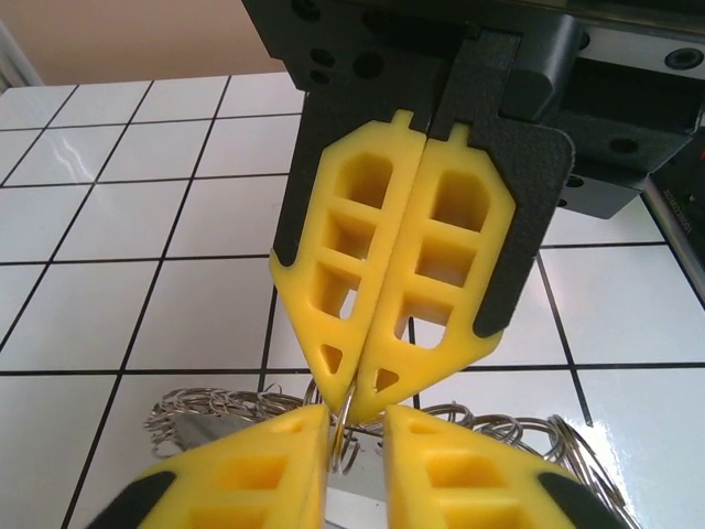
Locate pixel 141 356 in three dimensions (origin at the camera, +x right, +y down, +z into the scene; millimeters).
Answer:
(-147, 63, 305)

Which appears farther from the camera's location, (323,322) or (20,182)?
(20,182)

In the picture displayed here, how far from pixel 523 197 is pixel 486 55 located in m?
0.027

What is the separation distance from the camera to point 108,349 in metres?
0.311

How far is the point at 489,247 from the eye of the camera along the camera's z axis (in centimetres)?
8.3

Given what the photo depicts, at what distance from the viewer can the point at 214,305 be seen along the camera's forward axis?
0.327 m

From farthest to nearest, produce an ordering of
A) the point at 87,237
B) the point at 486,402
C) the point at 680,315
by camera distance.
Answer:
the point at 87,237 > the point at 680,315 > the point at 486,402

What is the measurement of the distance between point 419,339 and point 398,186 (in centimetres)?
22.3

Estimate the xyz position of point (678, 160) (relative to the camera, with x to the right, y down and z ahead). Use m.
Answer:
(0.278, -0.090, 0.365)

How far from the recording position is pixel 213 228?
14.86 inches

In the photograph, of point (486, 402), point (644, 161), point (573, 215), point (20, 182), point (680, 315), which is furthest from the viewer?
point (20, 182)

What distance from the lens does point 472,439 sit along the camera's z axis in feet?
0.245

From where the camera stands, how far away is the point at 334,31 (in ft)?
0.310

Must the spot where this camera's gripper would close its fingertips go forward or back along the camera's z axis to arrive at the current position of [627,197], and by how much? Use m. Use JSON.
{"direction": "forward", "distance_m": 0.023}

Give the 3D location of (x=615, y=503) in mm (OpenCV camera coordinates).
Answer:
(140, 125, 229)

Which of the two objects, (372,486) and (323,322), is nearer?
(323,322)

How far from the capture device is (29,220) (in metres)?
0.402

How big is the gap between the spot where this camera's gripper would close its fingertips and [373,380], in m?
0.010

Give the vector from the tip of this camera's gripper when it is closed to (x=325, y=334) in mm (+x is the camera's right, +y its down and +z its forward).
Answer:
(-7, -20, 0)

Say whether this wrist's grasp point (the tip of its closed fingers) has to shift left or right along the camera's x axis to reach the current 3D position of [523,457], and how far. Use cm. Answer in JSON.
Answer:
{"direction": "right", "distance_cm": 2.6}

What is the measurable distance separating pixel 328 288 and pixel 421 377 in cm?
3.0

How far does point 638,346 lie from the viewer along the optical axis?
0.925 ft

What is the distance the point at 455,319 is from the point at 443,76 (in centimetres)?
4.8

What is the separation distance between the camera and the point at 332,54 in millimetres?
104

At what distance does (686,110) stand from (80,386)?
34.6cm

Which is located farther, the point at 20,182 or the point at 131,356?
the point at 20,182
